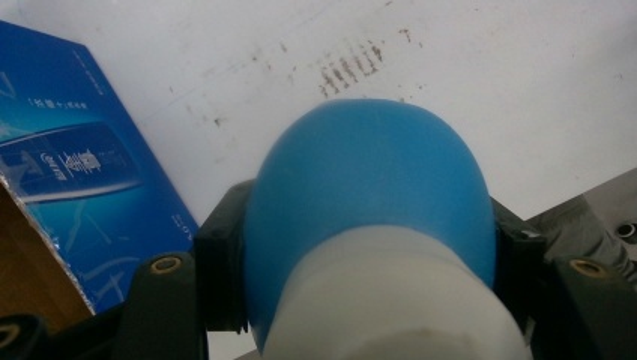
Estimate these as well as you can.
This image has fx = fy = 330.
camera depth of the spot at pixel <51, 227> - 20.4 cm
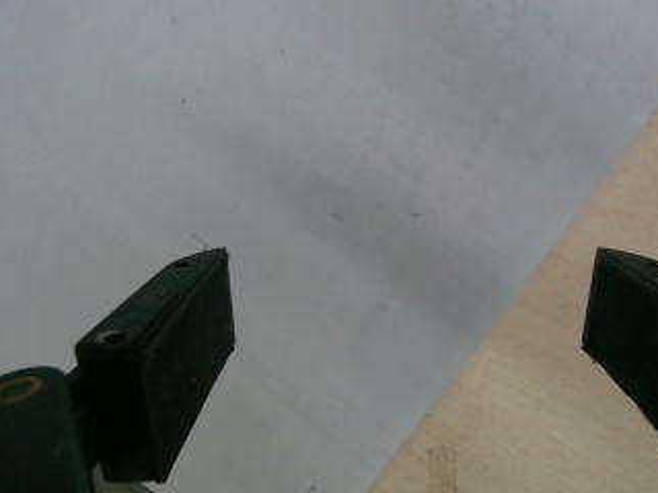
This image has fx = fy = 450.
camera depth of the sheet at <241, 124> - 16.6 cm
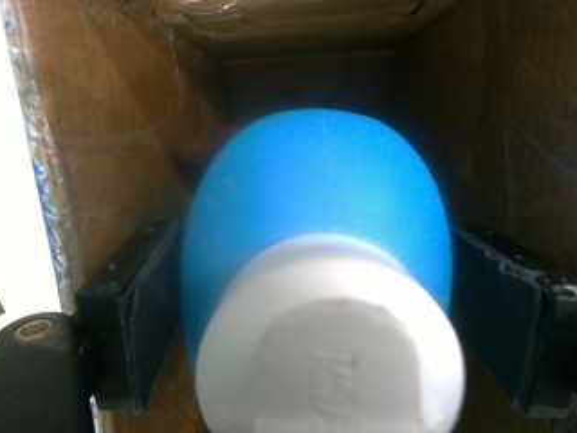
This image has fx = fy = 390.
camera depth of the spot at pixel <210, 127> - 17.5 cm
